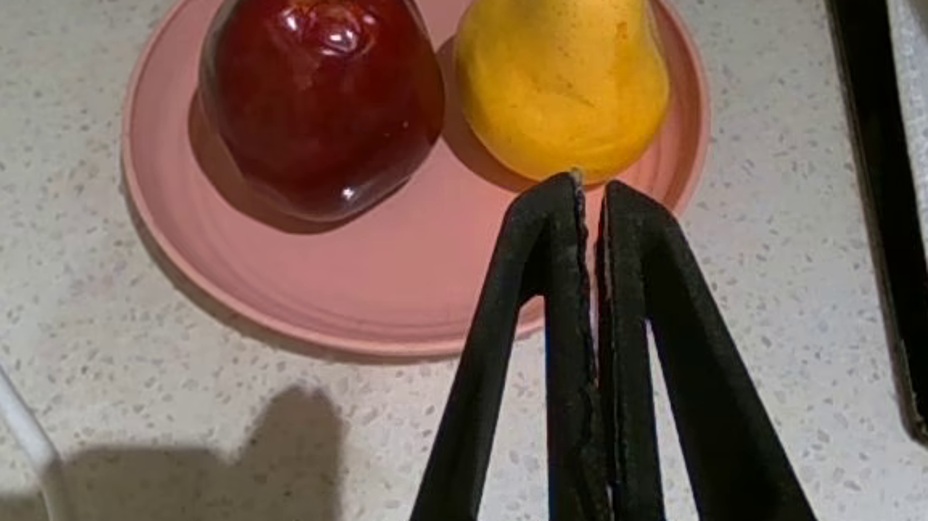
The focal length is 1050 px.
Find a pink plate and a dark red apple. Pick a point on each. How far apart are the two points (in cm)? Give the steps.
Pink plate: at (362, 287), depth ≈ 32.3 cm
Dark red apple: at (319, 58), depth ≈ 27.8 cm
Difference across the image ≈ 6.2 cm
Depth difference = 32.3 - 27.8 = 4.5 cm
Straight-line distance = √(difference across the image² + depth difference²) = √(6.2² + 4.5²) = 7.7 cm
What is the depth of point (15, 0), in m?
0.391
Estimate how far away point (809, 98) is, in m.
0.383
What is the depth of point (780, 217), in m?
0.352
